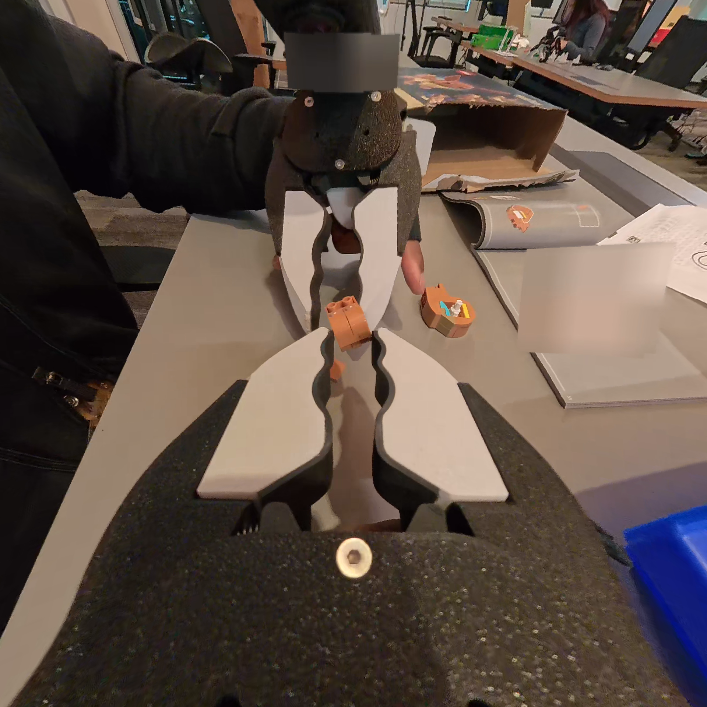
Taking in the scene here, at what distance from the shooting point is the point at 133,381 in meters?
0.197

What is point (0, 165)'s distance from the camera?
0.175 metres

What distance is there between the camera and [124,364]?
22.3 cm

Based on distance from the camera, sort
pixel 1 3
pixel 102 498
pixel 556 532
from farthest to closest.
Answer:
pixel 1 3 > pixel 102 498 > pixel 556 532

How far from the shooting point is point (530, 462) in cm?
7.1

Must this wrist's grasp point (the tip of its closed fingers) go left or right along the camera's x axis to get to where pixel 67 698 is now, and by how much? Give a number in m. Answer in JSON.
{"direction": "left", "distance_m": 0.035}

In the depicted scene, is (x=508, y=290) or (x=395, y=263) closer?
(x=395, y=263)

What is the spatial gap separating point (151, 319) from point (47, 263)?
2.56 inches

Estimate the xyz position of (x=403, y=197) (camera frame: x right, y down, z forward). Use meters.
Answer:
(0.030, -0.093, 0.177)

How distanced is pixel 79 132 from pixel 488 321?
393 mm

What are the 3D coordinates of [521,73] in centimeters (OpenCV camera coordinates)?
(138.4, -230.1, 243.7)

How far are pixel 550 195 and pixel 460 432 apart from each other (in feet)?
1.611

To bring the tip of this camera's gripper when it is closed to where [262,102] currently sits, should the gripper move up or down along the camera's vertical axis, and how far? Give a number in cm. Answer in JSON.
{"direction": "up", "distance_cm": 20.8}

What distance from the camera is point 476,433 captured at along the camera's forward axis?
3.06 inches

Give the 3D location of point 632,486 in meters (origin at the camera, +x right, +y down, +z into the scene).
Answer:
(0.165, 0.079, 0.176)

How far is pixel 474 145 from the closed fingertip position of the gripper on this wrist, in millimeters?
574

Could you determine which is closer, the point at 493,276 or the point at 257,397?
the point at 257,397

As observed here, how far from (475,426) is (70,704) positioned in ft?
0.274

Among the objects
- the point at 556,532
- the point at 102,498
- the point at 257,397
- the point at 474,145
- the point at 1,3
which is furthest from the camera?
the point at 474,145

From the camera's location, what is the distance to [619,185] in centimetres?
46.7

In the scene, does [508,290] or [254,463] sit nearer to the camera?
[254,463]

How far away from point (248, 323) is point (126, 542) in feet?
0.639

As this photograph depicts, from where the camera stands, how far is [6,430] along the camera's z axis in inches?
5.35

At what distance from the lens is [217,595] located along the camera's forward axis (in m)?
0.045

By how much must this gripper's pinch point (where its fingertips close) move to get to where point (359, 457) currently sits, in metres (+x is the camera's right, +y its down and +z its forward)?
(0.004, 0.072, 0.032)

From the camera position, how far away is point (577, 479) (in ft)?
0.578

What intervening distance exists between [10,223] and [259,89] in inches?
8.70
